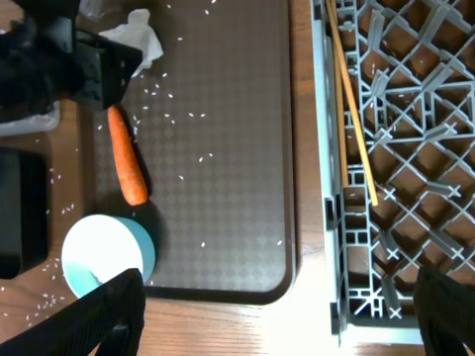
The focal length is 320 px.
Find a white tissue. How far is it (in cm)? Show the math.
Location: (136, 35)
Opposite edges: (125, 24), (151, 64)
Size in pixels = √((151 - 125)² + (64 - 24)²) = 48 px
True size ≈ 5.8 cm
Distance = focal length × true size / size in pixels = 320 × 5.8 / 48 = 38.7 cm
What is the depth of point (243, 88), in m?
0.401
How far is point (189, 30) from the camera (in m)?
0.415
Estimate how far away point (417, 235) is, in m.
0.357
